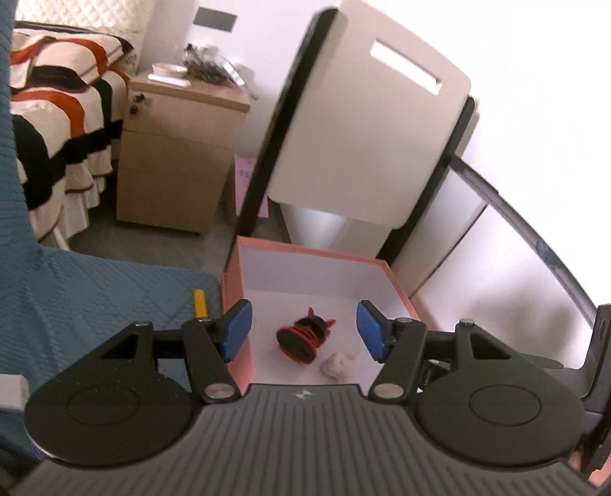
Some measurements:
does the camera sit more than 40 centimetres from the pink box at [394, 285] Yes
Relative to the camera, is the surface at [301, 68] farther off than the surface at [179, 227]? No
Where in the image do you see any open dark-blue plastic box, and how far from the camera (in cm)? No open dark-blue plastic box visible
